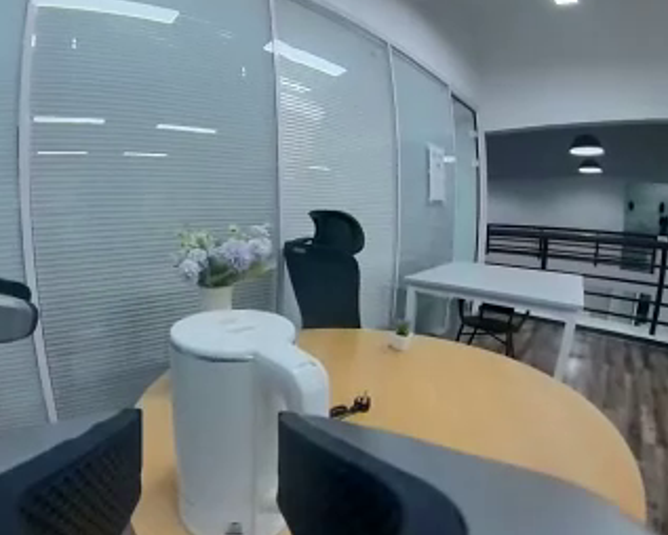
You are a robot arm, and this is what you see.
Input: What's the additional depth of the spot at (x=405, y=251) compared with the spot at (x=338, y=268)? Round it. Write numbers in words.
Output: one hundred twenty-two centimetres
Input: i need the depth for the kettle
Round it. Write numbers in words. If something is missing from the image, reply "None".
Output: twenty-six centimetres
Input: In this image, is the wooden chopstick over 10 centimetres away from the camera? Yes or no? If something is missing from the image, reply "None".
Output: None
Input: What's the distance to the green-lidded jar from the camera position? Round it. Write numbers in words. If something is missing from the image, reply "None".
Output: None
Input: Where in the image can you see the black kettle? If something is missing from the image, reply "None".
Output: None
